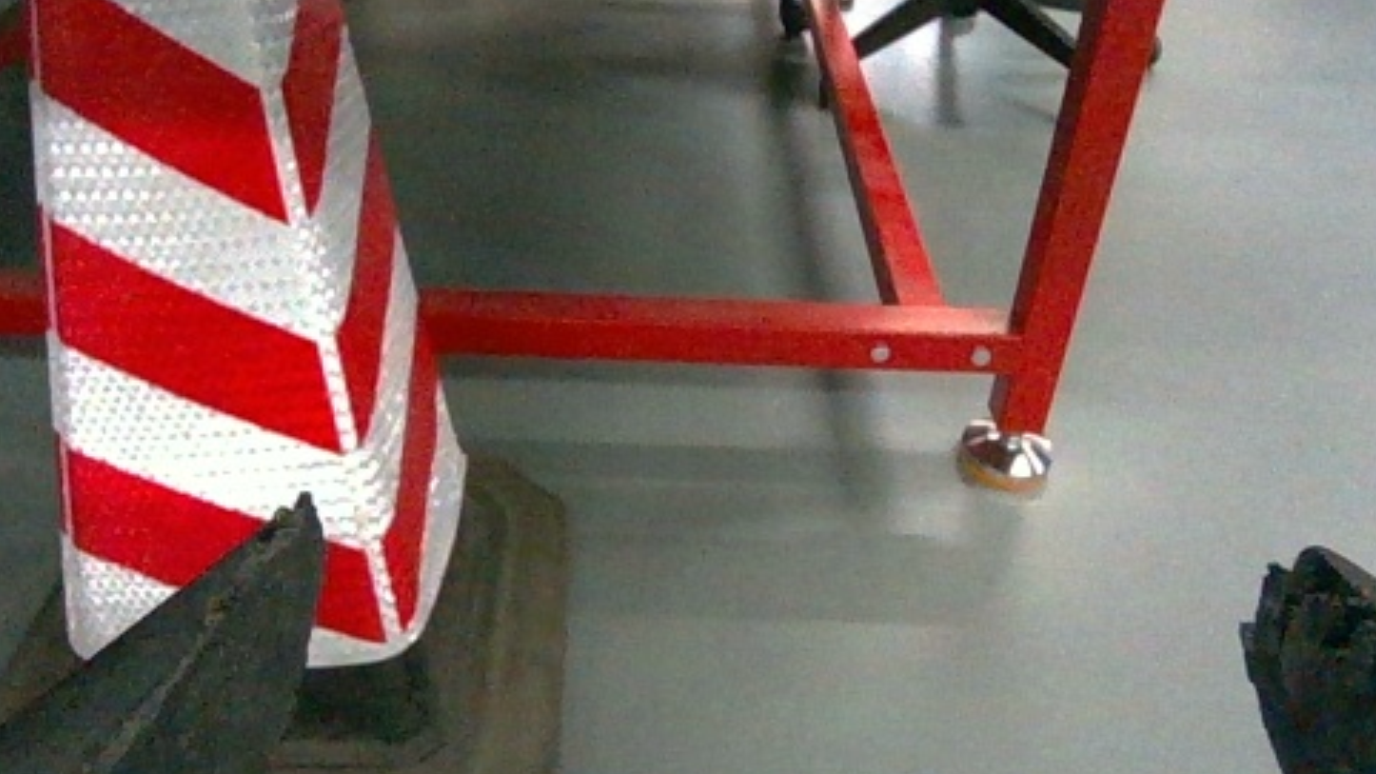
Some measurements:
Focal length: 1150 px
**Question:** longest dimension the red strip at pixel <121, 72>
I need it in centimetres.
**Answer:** 12.1 centimetres

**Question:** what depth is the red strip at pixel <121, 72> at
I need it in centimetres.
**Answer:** 50.7 centimetres

